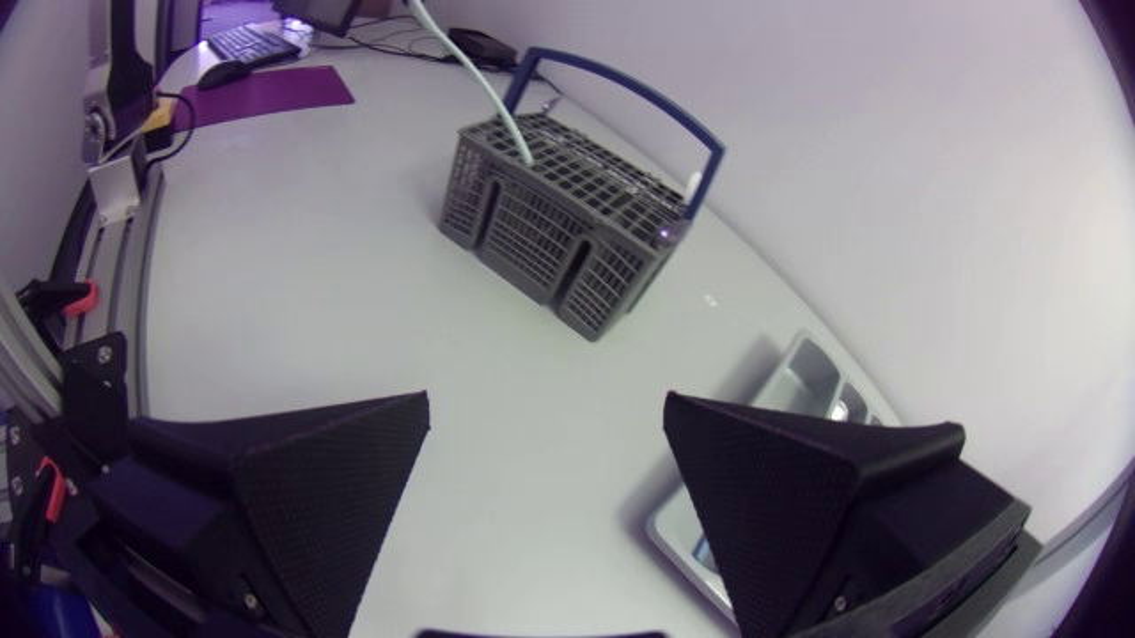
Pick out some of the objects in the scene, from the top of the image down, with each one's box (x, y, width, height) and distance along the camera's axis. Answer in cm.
- purple mouse pad: [174, 66, 181, 65], 57.1 cm
- gray cutlery tray: [647, 331, 236, 291], 45.0 cm

